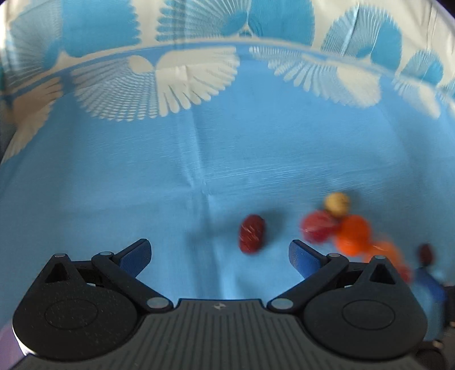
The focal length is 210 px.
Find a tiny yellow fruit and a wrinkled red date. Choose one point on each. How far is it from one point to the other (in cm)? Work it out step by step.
Tiny yellow fruit: at (337, 203), depth: about 16.6 cm
Wrinkled red date: at (253, 225), depth: about 16.5 cm
Gap across the image: about 7.8 cm
Depth gap = 16.6 - 16.5 = 0.1 cm
Total distance = sqrt(gap across the image^2 + depth gap^2) = sqrt(7.8^2 + 0.1^2) = 7.8 cm
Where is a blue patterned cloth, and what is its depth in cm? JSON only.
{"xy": [166, 121], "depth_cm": 22.3}
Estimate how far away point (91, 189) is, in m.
0.183
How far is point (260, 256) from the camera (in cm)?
16.2
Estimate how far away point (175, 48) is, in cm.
27.0
